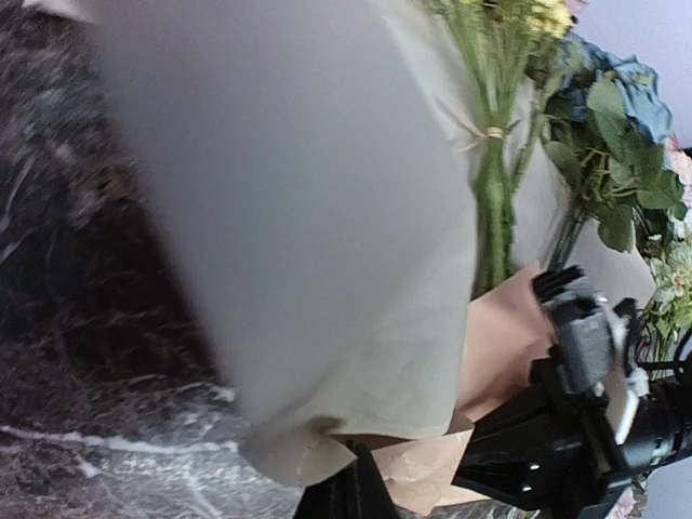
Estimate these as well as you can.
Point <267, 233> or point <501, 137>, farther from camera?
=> point <501, 137>
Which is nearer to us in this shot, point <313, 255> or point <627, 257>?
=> point <313, 255>
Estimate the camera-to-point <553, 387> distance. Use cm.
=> 16.6 centimetres
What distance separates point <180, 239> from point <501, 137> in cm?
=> 18.8 centimetres
